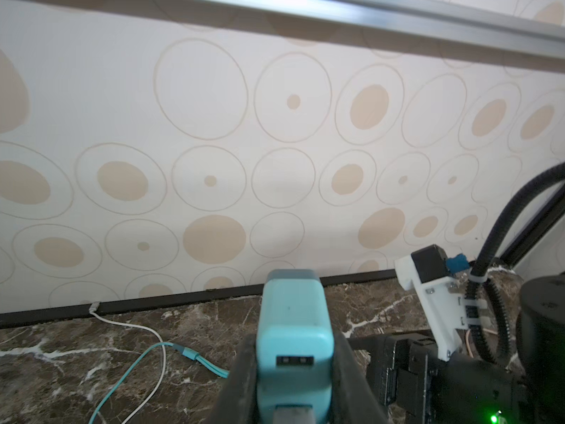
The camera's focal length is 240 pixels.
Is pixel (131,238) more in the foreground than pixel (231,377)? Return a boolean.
false
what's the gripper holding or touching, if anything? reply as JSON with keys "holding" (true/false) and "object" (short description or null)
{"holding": true, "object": "light teal block with rounded edges"}
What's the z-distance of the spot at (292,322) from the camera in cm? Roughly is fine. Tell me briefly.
The depth is 8cm.
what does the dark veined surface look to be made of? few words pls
marble or marble-look stone
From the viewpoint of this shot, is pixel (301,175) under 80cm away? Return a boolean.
true
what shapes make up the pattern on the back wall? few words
circles and ovals
